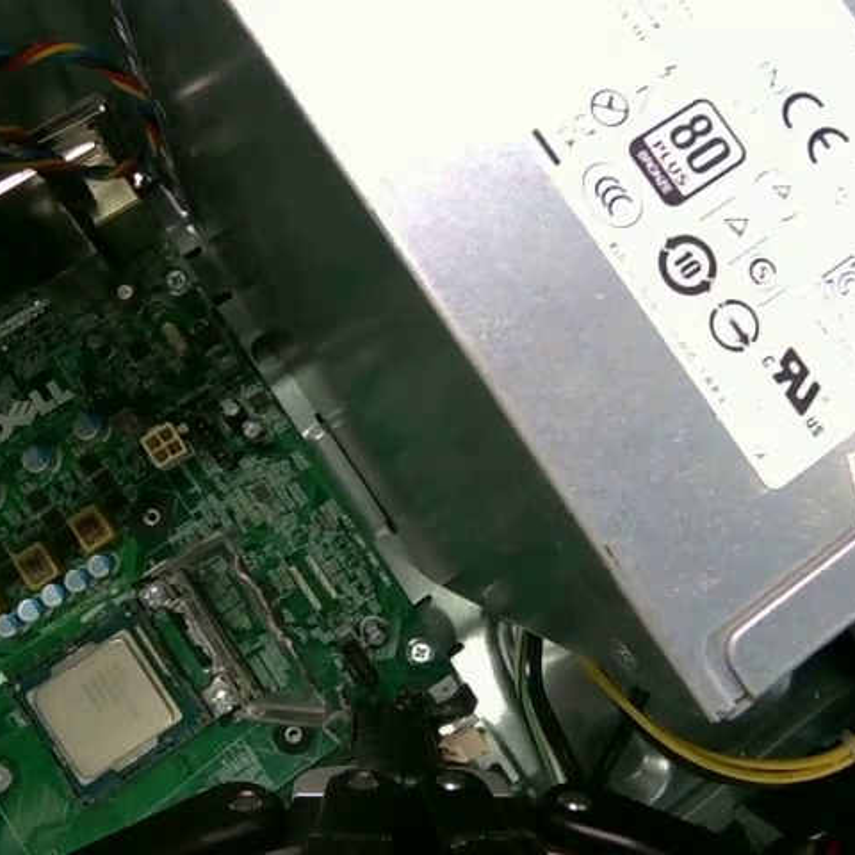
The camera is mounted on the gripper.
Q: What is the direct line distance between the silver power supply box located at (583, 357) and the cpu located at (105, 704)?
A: 0.174 m
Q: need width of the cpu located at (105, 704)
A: 0.034 m
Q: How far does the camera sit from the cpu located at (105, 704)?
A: 0.195 m
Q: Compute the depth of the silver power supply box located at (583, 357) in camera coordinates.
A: 0.074 m
